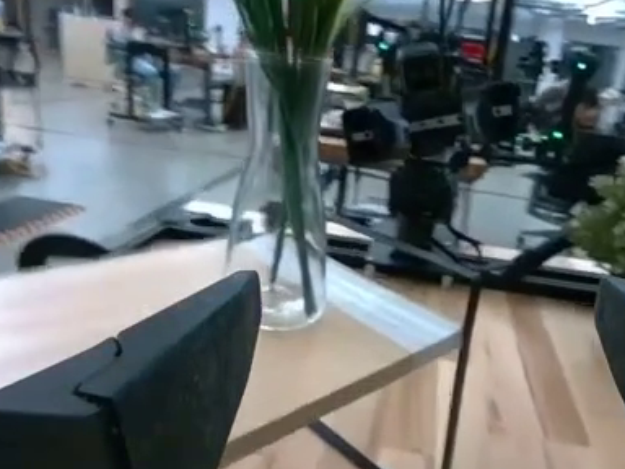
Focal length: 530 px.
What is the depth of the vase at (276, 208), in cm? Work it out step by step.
Actual span: about 14.3 cm
Edge pixels: (275, 329), (279, 54)
Span in the image = sqrt((279 - 275)^2 + (329 - 54)^2) = 275 px
Depth = focal length * actual span / span in the image = 530 * 14.3 / 275 = 27.6 cm
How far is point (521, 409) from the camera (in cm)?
48.1
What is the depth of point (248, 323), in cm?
9.9
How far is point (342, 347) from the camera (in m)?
0.274
